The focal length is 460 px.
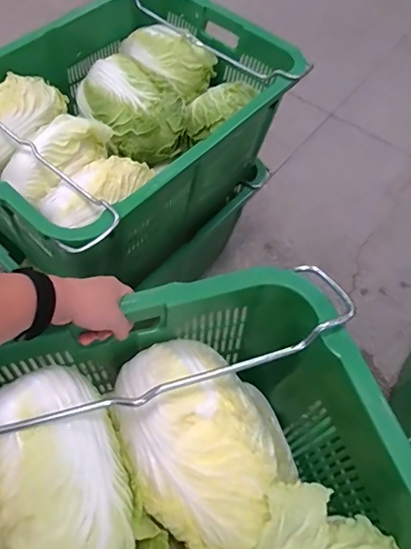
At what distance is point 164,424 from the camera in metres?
0.520

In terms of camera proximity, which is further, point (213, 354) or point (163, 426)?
point (213, 354)

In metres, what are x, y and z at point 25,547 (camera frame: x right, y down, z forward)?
(-0.173, 0.258, 0.445)

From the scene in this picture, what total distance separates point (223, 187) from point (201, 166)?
0.199m

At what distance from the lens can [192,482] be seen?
497 mm

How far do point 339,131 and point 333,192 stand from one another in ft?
0.957

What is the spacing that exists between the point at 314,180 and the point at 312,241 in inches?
11.16

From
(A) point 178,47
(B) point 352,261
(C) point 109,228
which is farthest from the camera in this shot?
(B) point 352,261

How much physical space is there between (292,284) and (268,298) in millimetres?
36

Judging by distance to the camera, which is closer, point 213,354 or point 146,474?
point 146,474

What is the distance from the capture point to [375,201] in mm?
1700

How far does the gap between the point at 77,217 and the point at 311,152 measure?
1325 millimetres

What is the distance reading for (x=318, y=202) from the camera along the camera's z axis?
174.4 cm

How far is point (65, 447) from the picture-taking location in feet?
1.539

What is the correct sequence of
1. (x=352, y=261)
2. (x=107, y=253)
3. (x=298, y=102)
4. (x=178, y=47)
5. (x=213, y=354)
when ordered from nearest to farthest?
(x=213, y=354)
(x=107, y=253)
(x=178, y=47)
(x=352, y=261)
(x=298, y=102)

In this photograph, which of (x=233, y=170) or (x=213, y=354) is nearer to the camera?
(x=213, y=354)

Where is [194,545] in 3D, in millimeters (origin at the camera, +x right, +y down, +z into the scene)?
(-14, 282, 508)

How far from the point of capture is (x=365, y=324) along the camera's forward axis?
148.4cm

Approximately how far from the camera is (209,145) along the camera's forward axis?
797mm

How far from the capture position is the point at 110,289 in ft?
1.698

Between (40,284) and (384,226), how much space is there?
56.86 inches

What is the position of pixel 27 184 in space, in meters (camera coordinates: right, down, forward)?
(-0.338, -0.173, 0.828)

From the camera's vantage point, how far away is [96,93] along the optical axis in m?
0.966
